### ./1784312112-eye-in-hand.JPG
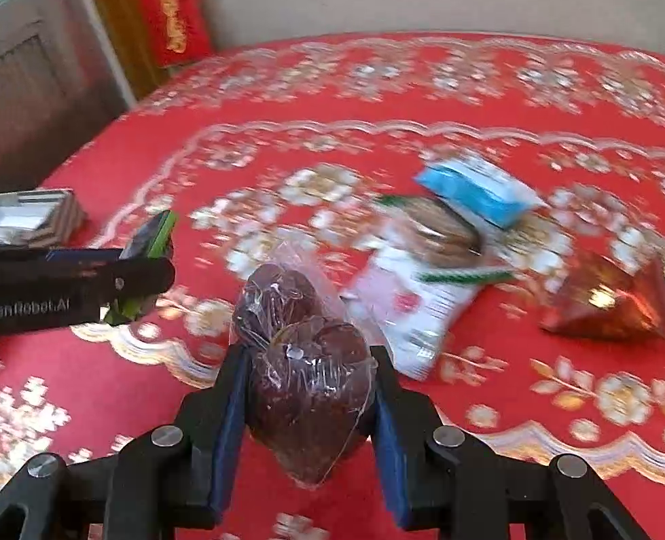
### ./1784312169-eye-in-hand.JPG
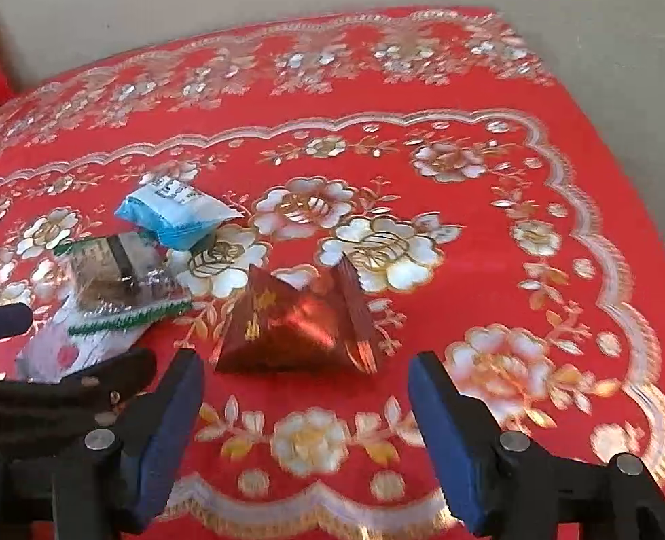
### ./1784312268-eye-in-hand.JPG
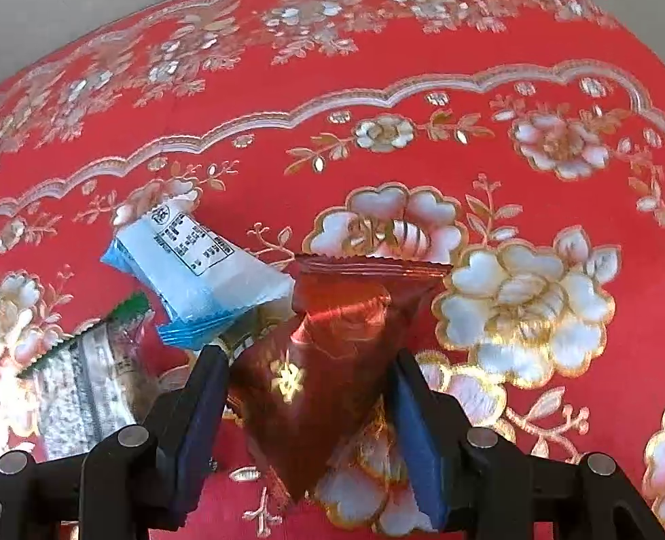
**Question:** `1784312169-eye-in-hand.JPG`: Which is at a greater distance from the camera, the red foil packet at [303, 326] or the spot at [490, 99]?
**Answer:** That would be the spot at [490, 99].

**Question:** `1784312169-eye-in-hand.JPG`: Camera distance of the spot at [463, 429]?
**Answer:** The spot at [463, 429] sits about 8.3 centimetres away.

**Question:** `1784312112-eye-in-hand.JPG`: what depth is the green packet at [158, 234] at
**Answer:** Around 20.5 centimetres.

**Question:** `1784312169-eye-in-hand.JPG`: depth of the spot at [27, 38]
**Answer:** I'd say 51.0 centimetres.

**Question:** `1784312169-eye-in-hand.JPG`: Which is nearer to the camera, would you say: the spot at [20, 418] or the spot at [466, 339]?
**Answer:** The spot at [20, 418] is in front.

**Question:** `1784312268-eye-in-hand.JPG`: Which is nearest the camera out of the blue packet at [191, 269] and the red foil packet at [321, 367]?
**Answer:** I'd say the red foil packet.

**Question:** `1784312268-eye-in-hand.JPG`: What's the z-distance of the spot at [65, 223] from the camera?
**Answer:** That's 20.3 centimetres.

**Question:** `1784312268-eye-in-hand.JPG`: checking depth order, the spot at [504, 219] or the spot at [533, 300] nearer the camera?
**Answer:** The spot at [533, 300] is closer.

